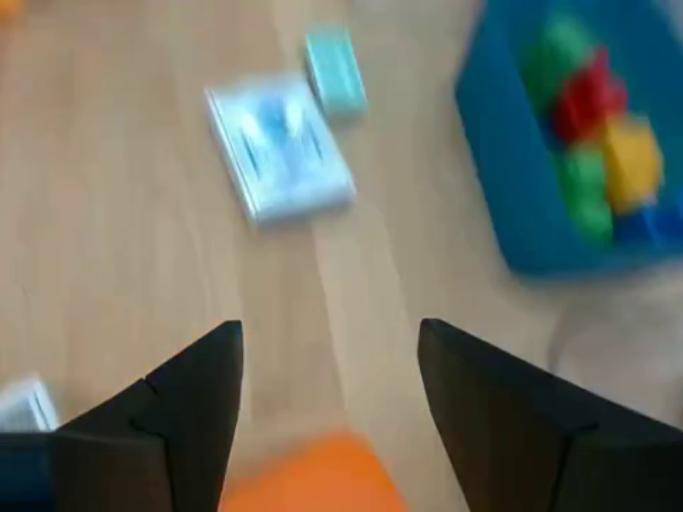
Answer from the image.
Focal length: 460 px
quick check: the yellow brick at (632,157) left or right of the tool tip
The yellow brick at (632,157)? right.
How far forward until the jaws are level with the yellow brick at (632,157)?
That'd be 0.198 m.
